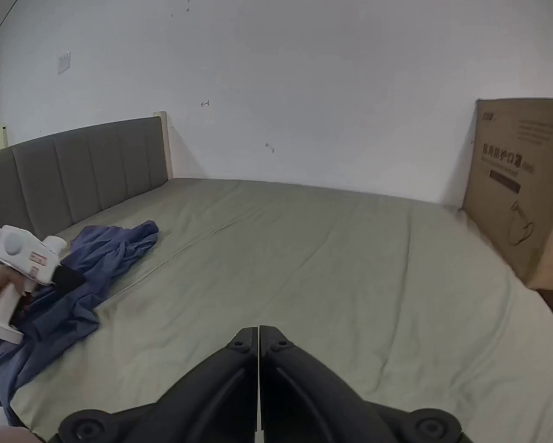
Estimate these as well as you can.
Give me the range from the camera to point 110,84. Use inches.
46.5 inches
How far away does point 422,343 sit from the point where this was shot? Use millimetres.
321 millimetres
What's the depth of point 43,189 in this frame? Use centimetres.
58.3 centimetres
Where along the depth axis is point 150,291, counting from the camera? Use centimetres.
42.5 centimetres
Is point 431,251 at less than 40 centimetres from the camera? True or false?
false
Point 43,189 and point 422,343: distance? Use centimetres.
111.5 centimetres
